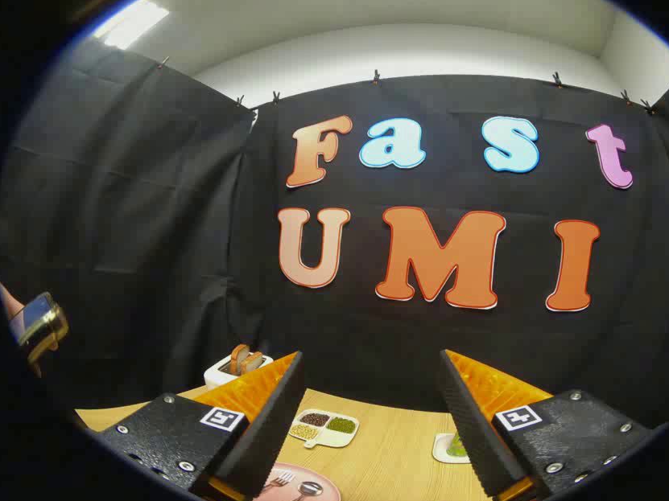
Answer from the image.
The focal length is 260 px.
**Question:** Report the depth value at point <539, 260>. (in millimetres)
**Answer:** 573 mm

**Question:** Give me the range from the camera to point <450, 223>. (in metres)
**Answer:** 0.714 m

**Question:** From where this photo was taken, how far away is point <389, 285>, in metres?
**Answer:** 0.786 m

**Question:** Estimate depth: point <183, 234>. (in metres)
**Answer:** 0.899 m

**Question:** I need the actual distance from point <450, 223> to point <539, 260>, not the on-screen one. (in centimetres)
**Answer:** 29.8 cm

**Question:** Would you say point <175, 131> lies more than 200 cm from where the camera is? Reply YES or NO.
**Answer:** NO

